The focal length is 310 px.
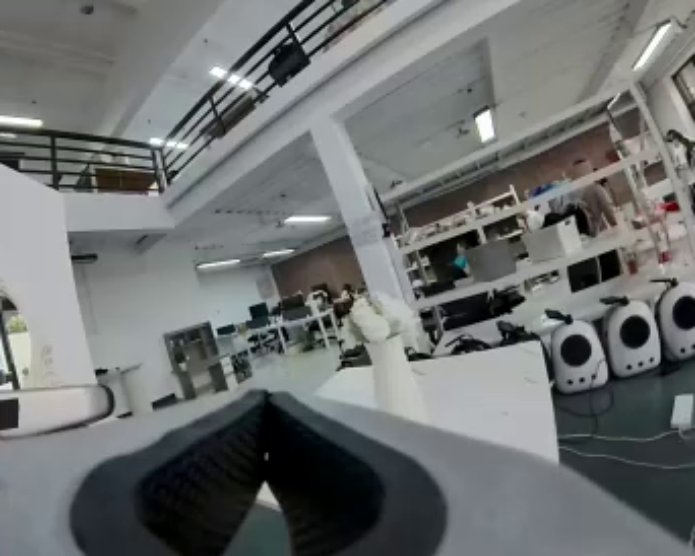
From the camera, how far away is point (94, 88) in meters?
4.039

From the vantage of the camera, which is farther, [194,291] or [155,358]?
[194,291]

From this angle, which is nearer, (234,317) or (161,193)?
(161,193)

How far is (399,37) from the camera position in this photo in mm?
1963

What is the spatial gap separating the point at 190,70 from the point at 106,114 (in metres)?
2.019

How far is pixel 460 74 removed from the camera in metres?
2.789

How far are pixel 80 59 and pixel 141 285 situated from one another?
4.384m

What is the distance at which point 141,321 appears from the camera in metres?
3.936

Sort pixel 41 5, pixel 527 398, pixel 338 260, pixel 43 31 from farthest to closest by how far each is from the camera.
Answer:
pixel 338 260 > pixel 43 31 > pixel 41 5 > pixel 527 398

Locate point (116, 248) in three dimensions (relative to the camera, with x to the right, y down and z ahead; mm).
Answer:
(-3519, -399, 3837)

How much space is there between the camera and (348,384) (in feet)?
3.550

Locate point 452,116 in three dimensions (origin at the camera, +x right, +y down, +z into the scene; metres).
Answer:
(1.425, -2.006, 3.705)

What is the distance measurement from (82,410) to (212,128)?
412.8 centimetres

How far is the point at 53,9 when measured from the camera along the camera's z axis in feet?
7.072

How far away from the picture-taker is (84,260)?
10.420ft

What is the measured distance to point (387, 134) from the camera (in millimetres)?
3655

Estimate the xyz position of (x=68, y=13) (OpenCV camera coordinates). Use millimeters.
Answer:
(-4018, -4129, 2377)

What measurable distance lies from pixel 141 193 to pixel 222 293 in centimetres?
245.9

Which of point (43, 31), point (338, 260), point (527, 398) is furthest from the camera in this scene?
point (338, 260)

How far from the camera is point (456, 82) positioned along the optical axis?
9.559 ft

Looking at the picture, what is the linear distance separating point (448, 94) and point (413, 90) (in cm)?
57.6

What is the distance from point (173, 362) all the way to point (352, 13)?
5140 mm
